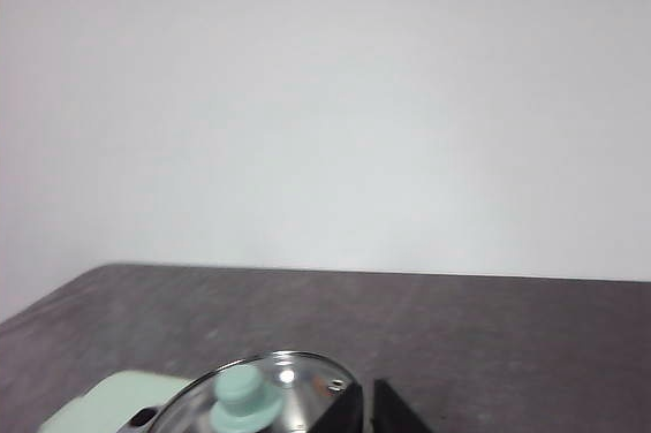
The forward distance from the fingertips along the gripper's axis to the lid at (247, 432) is 16.8 cm.
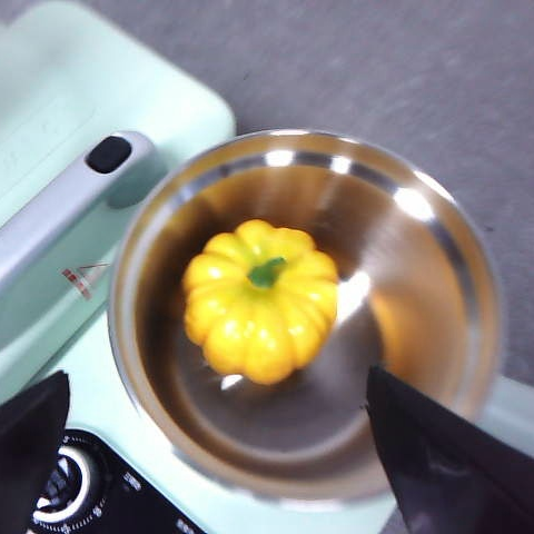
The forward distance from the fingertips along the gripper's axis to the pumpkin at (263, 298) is 10.9 cm.
